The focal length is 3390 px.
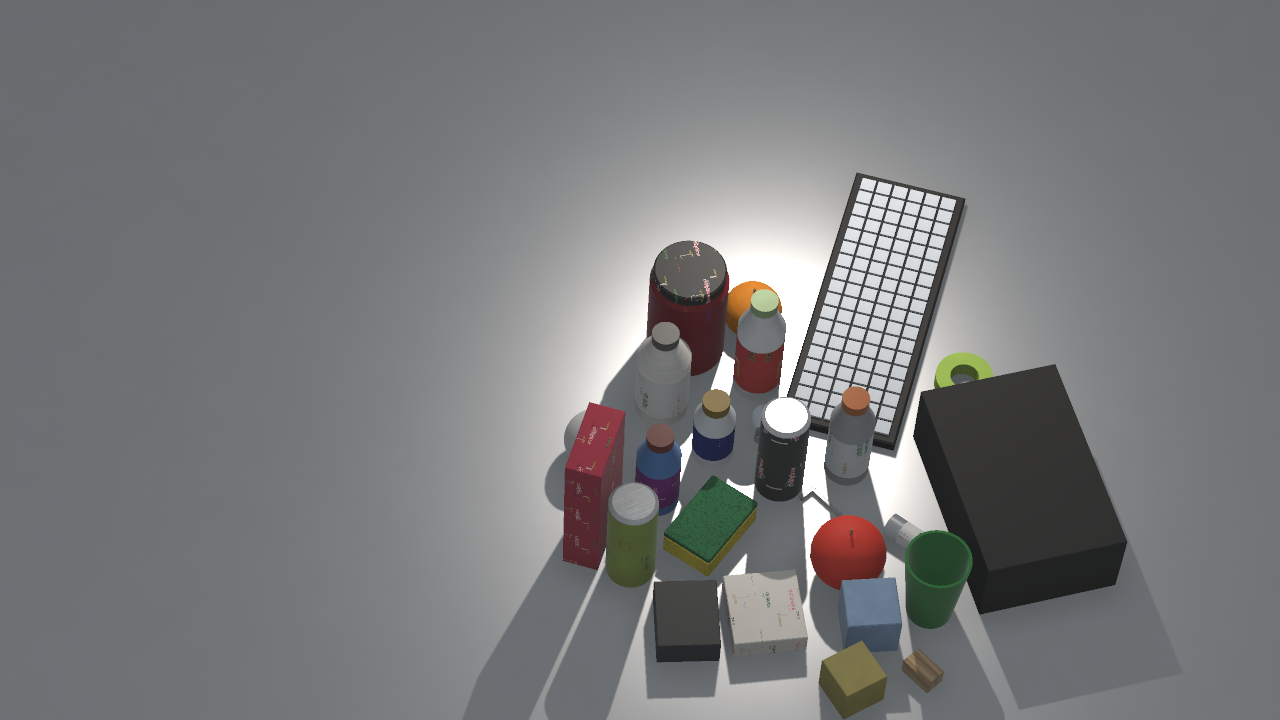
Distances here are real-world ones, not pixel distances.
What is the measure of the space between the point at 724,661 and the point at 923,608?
217 mm

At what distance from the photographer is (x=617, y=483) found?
142.20 inches

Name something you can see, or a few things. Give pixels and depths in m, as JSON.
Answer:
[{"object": "sponge", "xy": [710, 525], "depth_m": 3.631}, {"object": "hex key", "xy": [821, 499], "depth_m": 3.689}]

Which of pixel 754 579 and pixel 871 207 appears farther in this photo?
pixel 871 207

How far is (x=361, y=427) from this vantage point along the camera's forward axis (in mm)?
3730

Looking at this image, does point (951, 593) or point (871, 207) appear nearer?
point (951, 593)

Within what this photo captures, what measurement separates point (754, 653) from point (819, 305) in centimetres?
45.4

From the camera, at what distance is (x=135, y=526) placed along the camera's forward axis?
3.649m

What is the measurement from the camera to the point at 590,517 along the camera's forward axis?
3552 mm

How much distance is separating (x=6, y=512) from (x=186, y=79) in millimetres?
624

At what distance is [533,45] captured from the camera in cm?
405.0

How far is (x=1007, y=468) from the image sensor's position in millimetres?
3619

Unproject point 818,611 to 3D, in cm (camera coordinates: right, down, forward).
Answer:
(19.0, 26.8, 361.4)

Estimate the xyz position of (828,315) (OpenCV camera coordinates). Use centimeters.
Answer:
(21.2, -5.0, 381.5)

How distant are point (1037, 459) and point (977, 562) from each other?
13.5 cm

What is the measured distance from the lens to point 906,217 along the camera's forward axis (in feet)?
12.789

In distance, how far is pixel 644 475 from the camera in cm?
362.0
